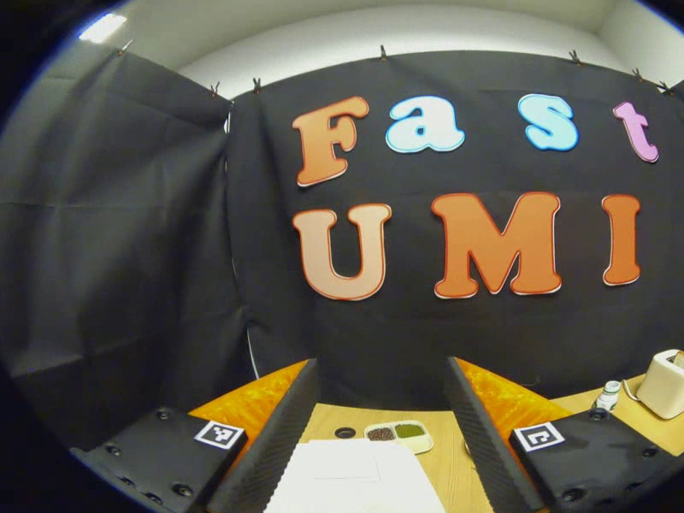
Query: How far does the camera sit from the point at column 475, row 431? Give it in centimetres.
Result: 8.0 centimetres
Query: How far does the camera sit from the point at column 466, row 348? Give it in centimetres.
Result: 67.8 centimetres
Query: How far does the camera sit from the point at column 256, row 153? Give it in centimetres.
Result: 95.9 centimetres
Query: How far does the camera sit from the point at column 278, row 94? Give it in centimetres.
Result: 91.7 centimetres
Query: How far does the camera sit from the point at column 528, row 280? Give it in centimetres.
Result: 59.7 centimetres
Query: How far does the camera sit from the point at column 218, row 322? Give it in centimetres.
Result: 86.9 centimetres
